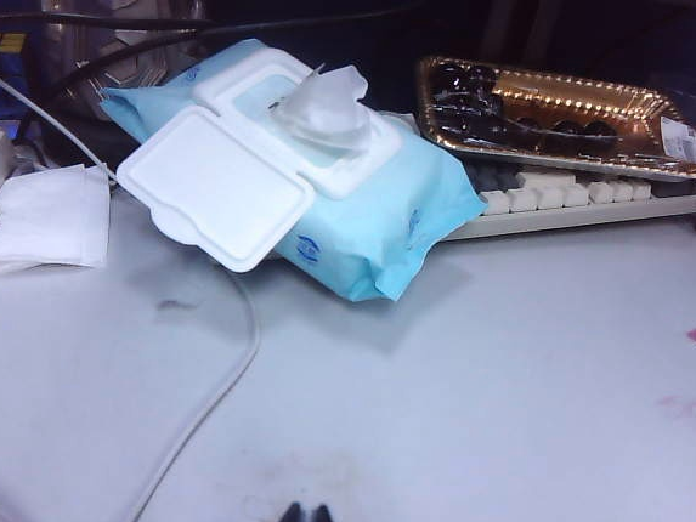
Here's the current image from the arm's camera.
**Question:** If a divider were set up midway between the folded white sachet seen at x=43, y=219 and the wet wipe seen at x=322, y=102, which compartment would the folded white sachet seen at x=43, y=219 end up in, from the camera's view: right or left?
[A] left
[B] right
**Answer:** A

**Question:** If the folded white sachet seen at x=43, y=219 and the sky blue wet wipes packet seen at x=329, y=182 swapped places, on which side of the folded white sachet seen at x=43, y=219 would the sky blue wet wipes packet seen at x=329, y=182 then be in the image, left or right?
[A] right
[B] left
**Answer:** B

